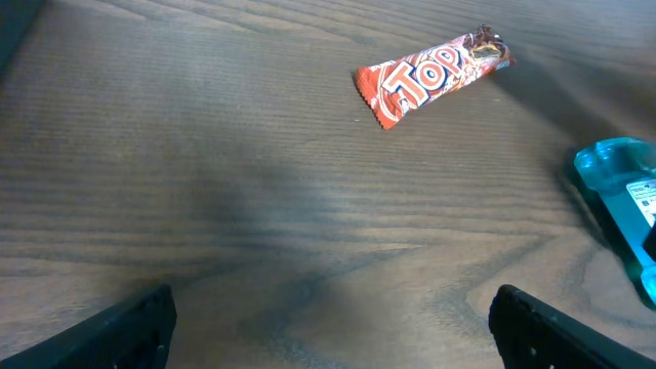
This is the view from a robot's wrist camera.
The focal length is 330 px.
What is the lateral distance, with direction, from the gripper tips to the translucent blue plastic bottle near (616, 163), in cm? 22.2 to the right
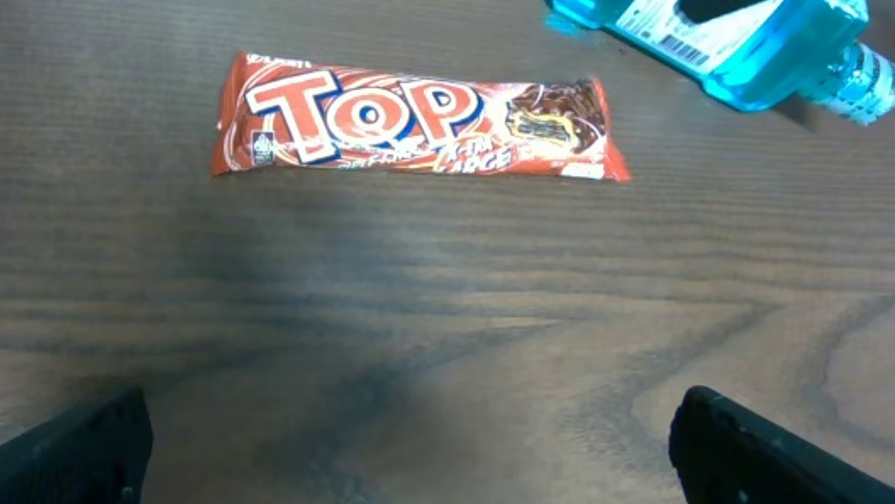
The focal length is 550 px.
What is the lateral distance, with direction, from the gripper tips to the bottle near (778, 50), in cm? 18.6 to the right
